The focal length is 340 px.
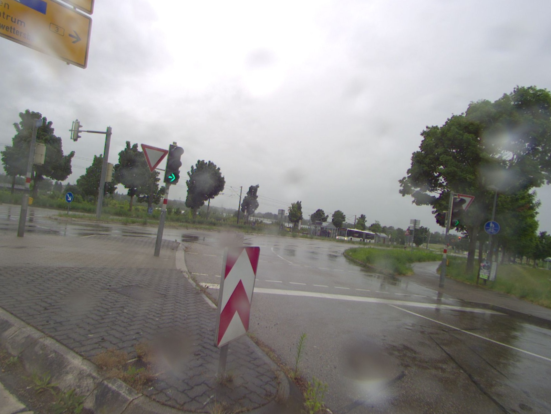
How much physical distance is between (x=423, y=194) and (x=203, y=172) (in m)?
34.7

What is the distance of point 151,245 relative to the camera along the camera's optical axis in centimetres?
1234

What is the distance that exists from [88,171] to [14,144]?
19.6 m

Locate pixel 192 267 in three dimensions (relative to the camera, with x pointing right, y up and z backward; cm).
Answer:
(-236, -164, -942)

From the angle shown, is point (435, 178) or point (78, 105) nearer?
point (78, 105)

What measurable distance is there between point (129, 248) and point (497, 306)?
1150 cm

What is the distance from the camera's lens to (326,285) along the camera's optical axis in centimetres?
993

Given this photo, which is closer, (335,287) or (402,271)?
(335,287)

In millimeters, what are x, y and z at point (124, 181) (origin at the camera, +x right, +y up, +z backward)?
(-18913, 3042, -41634)

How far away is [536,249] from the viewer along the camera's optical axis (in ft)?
260

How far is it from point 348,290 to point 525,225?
30034mm

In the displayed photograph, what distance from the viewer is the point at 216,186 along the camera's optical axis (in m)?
50.1

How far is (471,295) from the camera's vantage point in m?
12.4

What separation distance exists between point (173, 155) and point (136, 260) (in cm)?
315

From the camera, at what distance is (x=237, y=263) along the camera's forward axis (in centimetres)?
1176

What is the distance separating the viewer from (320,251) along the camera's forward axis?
952 inches

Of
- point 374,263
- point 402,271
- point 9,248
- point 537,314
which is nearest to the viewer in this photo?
point 9,248

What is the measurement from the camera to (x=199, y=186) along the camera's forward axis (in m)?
49.9

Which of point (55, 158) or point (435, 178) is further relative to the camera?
point (55, 158)

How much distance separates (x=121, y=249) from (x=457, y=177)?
15.5 m

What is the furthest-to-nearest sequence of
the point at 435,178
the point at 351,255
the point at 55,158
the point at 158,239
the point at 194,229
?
the point at 55,158
the point at 194,229
the point at 351,255
the point at 435,178
the point at 158,239

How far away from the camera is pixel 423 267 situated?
77.2 ft

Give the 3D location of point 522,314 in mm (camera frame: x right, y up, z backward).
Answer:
(6957, -2907, -9870)
